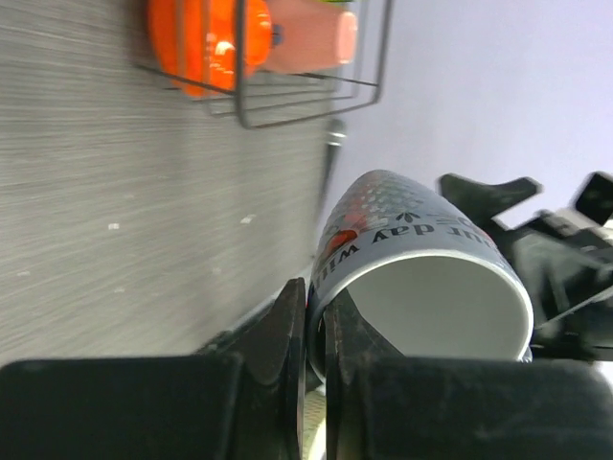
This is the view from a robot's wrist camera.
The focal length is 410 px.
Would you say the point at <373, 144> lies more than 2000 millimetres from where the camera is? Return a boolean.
false
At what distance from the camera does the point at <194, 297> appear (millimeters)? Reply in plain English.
In this image, the depth of the point at <194, 297> is roughly 497 millimetres.
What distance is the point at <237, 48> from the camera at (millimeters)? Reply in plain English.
Looking through the camera, the point at <237, 48> is about 282 millimetres away.
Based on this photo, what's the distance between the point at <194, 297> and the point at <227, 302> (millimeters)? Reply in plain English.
distance from the point at <194, 297> to the point at <227, 302> is roughly 81 millimetres
